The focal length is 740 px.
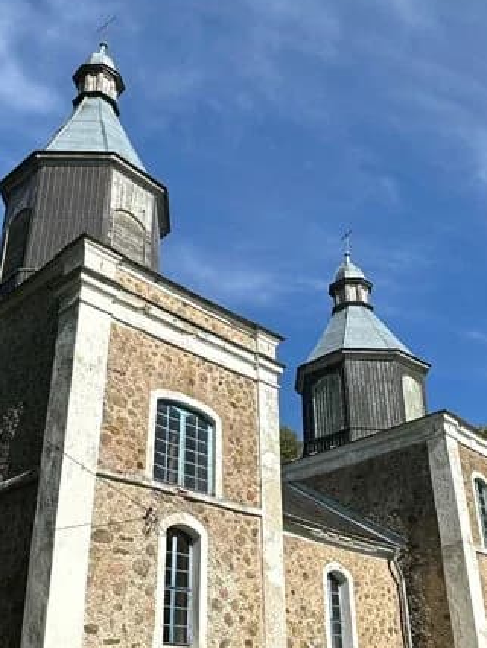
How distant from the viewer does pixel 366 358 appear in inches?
875

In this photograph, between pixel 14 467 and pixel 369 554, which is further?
pixel 369 554

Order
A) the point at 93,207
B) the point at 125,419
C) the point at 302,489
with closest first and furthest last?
the point at 125,419 < the point at 93,207 < the point at 302,489

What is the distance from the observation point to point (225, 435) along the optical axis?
12.5m

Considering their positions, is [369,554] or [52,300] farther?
[369,554]

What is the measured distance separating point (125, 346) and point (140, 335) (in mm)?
396

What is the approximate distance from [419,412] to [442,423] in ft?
15.4

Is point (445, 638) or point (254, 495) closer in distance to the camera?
point (254, 495)

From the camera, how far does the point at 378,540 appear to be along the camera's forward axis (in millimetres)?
15580

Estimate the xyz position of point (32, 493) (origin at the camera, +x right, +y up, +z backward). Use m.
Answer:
(-2.97, -2.40, -10.27)

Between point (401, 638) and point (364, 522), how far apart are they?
305 centimetres

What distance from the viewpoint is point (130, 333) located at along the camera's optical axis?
11.8m

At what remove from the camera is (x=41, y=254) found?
45.0 ft

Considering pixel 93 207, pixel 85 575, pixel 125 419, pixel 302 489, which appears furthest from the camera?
pixel 302 489

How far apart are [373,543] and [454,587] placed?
1.97 meters

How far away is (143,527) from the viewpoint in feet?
34.1

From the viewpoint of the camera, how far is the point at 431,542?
16180 mm

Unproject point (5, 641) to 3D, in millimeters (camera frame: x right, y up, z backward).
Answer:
(-3149, -4198, -9522)

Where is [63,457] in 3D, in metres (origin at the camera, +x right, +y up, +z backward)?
(-2.45, -1.81, -9.92)

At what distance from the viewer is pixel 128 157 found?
15347mm

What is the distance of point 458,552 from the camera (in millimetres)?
15599

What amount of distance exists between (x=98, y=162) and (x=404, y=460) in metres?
9.84

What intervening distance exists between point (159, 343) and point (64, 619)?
4.73 m
